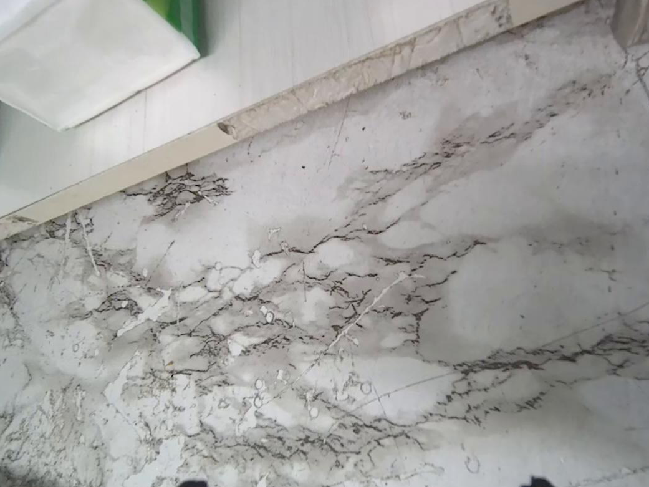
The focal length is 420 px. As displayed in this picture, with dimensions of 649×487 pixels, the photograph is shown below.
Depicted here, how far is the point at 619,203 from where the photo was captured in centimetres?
15.9

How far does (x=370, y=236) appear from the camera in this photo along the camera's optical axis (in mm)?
211

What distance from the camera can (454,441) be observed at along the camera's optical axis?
0.545 ft

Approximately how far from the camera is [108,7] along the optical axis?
0.551ft

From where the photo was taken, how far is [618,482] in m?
0.136

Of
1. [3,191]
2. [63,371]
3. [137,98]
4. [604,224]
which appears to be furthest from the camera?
[63,371]

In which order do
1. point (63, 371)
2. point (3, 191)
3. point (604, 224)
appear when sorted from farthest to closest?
point (63, 371) → point (3, 191) → point (604, 224)

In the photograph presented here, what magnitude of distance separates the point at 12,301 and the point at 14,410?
0.080m

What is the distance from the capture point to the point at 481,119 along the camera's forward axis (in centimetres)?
19.6

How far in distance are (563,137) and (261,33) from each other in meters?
0.135

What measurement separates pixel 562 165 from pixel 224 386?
0.196m

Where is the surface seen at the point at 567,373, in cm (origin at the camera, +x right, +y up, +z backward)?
(9.5, -4.7, -15.3)

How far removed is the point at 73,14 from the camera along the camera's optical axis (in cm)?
17.0

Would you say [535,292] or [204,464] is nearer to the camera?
[535,292]

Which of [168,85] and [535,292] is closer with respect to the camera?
[535,292]

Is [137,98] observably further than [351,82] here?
Yes

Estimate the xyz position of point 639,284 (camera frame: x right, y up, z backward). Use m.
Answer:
(0.121, -0.015, -0.148)

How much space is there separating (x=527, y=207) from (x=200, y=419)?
196 millimetres

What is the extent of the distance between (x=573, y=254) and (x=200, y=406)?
20.1cm

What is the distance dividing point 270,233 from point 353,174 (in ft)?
0.185

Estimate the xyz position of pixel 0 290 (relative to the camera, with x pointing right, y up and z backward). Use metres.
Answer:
(-0.257, -0.037, -0.359)

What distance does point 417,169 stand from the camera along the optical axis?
0.676ft

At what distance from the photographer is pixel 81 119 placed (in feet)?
0.735
